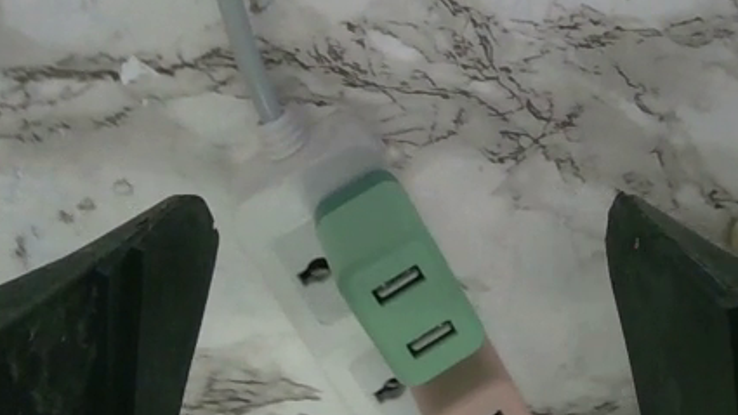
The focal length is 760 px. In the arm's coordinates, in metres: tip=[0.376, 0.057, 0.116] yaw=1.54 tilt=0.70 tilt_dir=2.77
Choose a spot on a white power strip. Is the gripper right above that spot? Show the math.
White power strip: at (283, 188)
Going straight down, the gripper lands at: (331, 109)
Gap right in the image ~ -0.017 m
Gap up in the image ~ -0.019 m
Image right, in the arm's axes = (cos(yaw), sin(yaw)) = (cos(1.54), sin(1.54)) = (0.031, 1.000)
Image up, in the arm's axes = (-sin(yaw), cos(yaw)) = (-1.000, 0.031)
Move = gap right * image right + gap up * image up = -0.017 * (0.031, 1.000) + (-0.019) * (-1.000, 0.031) = (0.018, -0.018) m
Target = tip + move = (0.376, 0.057) + (0.018, -0.018) = (0.394, 0.039) m
Length of the move = sqrt(0.018**2 + (-0.018)**2) = 0.025 m
Lined up (within 0.02 m)? 0.025 >= 0.02, so no
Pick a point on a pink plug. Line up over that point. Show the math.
Pink plug: at (473, 407)
Going straight down, the gripper lands at: (331, 109)
Gap right in the image ~ 0.024 m
Gap up in the image ~ -0.066 m
Image right, in the arm's axes = (cos(yaw), sin(yaw)) = (cos(1.54), sin(1.54)) = (0.031, 1.000)
Image up, in the arm's axes = (-sin(yaw), cos(yaw)) = (-1.000, 0.031)
Move = gap right * image right + gap up * image up = 0.024 * (0.031, 1.000) + (-0.066) * (-1.000, 0.031) = (0.067, 0.022) m
Target = tip + move = (0.376, 0.057) + (0.067, 0.022) = (0.443, 0.079) m
Length of the move = sqrt(0.067**2 + 0.022**2) = 0.071 m
Lined up to begin with (within 0.02 m)? 0.071 >= 0.02, so no
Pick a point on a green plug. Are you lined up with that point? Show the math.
Green plug: at (405, 297)
Going straight down, the gripper lands at: (331, 109)
Gap right in the image ~ 0.006 m
Gap up in the image ~ -0.032 m
Image right, in the arm's axes = (cos(yaw), sin(yaw)) = (cos(1.54), sin(1.54)) = (0.031, 1.000)
Image up, in the arm's axes = (-sin(yaw), cos(yaw)) = (-1.000, 0.031)
Move = gap right * image right + gap up * image up = 0.006 * (0.031, 1.000) + (-0.032) * (-1.000, 0.031) = (0.032, 0.005) m
Target = tip + move = (0.376, 0.057) + (0.032, 0.005) = (0.408, 0.062) m
Length of the move = sqrt(0.032**2 + 0.005**2) = 0.032 m
Lined up (within 0.02 m)? 0.032 >= 0.02, so no
